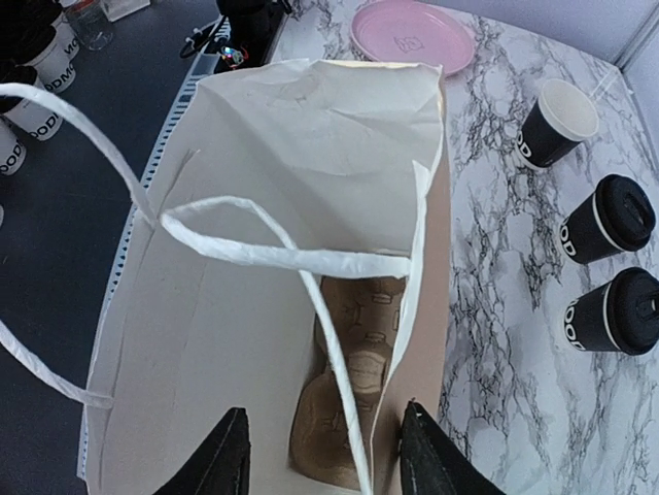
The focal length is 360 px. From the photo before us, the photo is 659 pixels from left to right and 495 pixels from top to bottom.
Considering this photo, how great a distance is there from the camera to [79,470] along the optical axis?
303mm

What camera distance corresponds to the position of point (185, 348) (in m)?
0.164

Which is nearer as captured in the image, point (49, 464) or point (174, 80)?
point (49, 464)

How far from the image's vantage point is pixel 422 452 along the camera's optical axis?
0.072 meters

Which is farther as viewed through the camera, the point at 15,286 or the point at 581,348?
the point at 15,286

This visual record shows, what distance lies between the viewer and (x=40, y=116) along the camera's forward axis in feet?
1.350

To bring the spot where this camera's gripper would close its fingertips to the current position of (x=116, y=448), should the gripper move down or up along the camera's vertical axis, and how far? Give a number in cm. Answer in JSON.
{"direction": "down", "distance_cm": 3.4}

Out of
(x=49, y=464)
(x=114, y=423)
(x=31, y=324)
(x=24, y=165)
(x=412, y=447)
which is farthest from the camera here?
(x=24, y=165)

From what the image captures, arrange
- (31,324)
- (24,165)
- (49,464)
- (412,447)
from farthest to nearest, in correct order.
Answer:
1. (24,165)
2. (31,324)
3. (49,464)
4. (412,447)

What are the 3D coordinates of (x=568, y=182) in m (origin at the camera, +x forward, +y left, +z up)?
(0.420, -0.356, 0.090)

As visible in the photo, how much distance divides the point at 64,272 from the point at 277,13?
0.525 meters

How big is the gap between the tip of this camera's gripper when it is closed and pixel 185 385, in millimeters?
98

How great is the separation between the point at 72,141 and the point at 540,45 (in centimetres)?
84.5

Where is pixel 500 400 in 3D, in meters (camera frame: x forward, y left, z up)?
(0.332, -0.198, -0.171)

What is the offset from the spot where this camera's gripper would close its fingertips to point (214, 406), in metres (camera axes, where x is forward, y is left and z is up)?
(0.085, 0.060, -0.038)

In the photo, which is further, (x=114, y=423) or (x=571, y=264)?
(x=571, y=264)

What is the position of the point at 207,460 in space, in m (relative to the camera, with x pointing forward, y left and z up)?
(0.065, 0.025, -0.047)

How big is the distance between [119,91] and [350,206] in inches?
18.74

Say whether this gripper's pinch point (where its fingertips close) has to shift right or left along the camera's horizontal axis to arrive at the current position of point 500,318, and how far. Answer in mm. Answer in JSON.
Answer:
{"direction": "right", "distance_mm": 203}

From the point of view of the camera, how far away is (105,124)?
0.459 m

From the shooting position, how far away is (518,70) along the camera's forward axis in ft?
1.608

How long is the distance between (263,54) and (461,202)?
360 millimetres

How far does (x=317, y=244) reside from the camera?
298 millimetres

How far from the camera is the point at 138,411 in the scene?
0.432 feet

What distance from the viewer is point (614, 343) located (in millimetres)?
254

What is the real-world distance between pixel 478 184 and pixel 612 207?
0.175 meters

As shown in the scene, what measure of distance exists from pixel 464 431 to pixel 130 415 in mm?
332
